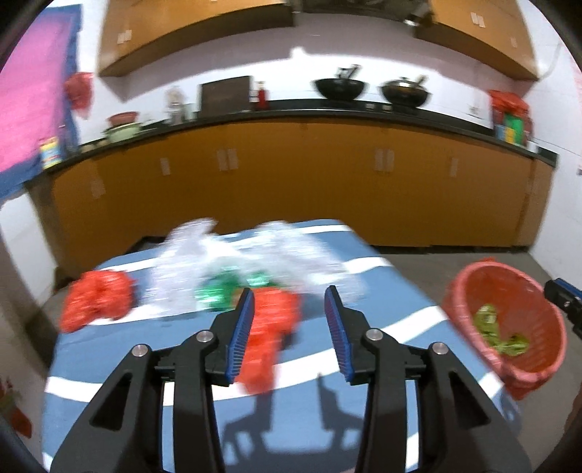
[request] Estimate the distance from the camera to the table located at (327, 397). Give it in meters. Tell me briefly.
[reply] The camera is 0.170 m from the table located at (327, 397).
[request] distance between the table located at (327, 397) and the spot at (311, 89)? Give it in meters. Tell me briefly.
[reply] Estimated: 1.618 m.
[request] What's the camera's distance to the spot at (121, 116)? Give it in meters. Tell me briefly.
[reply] The depth is 1.210 m.
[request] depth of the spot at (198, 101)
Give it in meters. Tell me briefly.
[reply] That's 1.380 m.
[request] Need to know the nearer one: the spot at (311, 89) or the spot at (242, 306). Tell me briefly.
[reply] The spot at (242, 306) is the nearer one.
